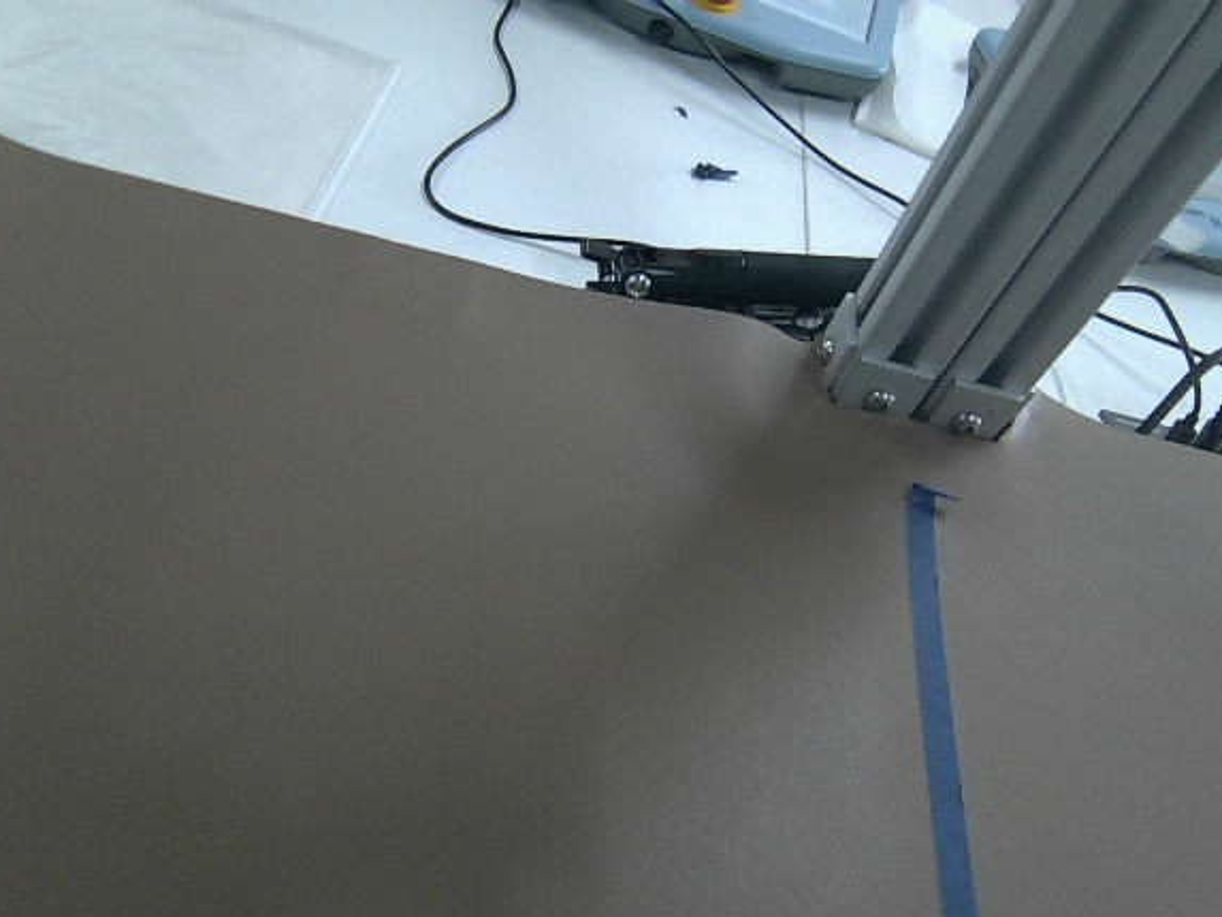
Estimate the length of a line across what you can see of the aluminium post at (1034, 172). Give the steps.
True size: about 6.6 cm
Opposite edges: (961, 113), (1138, 257)
Size in the image = sqrt((1138 - 961)^2 + (257 - 113)^2) = 228 px
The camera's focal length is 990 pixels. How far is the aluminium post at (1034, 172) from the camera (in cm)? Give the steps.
Distance from the camera = focal length * true size / size in the image = 990 * 6.6 / 228 = 28.7 cm
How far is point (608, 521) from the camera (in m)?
0.30
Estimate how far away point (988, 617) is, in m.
0.31
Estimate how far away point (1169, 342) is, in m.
0.54
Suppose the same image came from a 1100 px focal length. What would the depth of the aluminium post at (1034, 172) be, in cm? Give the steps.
Distance from the camera = focal length * true size / size in the image = 1100 * 6.6 / 228 = 31.8 cm
